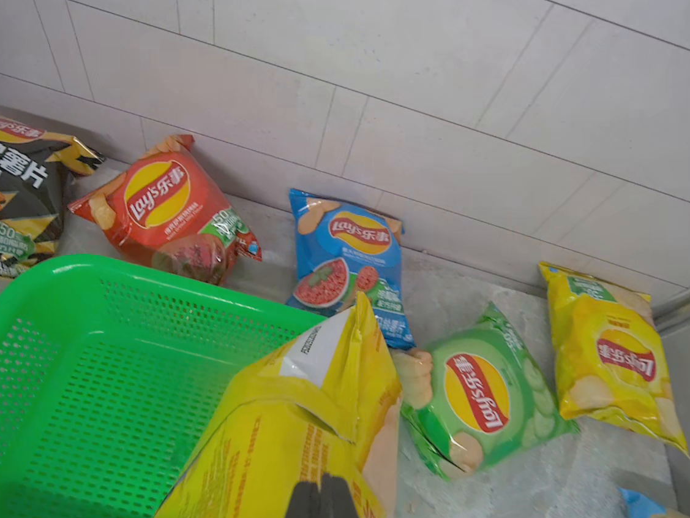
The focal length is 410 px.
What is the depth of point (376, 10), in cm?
37.7
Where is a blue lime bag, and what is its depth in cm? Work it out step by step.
Pixel: (345, 238)
Endpoints: (296, 267), (400, 270)
Apparent span = √((400 - 296)² + (270 - 267)²) = 104 px
Real span ≈ 12.3 cm
Depth = focal length × real span / apparent span = 410 × 12.3 / 104 = 48.5 cm
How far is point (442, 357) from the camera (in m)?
0.44
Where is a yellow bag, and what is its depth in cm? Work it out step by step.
Pixel: (611, 358)
Endpoints: (556, 366), (664, 351)
Apparent span = √((664 - 556)² + (366 - 351)²) = 109 px
Real span ≈ 13.8 cm
Depth = focal length × real span / apparent span = 410 × 13.8 / 109 = 51.9 cm
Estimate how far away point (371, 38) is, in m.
0.40
